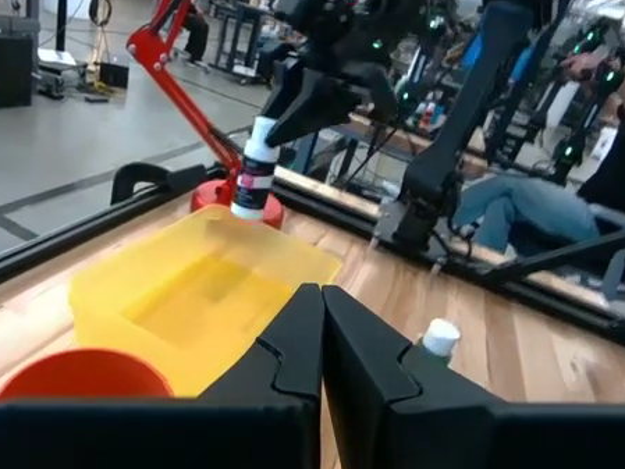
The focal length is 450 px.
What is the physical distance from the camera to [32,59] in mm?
3027

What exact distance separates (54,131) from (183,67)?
243.3cm

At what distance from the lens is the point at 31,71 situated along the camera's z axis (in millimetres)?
3049

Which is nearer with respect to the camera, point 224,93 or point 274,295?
point 274,295

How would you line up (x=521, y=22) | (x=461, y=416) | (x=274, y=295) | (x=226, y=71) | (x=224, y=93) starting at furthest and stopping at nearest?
(x=226, y=71), (x=224, y=93), (x=521, y=22), (x=274, y=295), (x=461, y=416)

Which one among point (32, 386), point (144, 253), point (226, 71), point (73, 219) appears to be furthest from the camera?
point (226, 71)

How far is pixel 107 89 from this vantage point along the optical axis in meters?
3.999

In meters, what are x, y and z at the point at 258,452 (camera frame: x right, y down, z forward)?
(-0.004, 0.017, 0.035)

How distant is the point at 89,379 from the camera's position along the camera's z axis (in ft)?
0.815

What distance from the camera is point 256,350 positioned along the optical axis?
7.2 cm

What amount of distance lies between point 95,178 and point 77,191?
0.689ft

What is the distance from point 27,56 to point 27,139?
0.764 meters

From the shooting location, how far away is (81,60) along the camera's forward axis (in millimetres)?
3819

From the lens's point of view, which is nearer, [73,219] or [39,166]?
[73,219]

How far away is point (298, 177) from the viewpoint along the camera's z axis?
0.957m

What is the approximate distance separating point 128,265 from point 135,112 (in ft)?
12.154

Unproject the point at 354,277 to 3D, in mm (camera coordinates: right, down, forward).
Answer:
(58, 62, 653)

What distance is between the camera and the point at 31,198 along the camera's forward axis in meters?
2.113

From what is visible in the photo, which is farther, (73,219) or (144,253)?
(73,219)

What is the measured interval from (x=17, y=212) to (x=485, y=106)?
81.16 inches

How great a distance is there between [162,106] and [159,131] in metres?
0.692

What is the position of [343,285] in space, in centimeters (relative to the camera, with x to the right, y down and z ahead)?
(4.1, 7.1, 62.4)

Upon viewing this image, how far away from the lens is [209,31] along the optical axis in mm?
4633
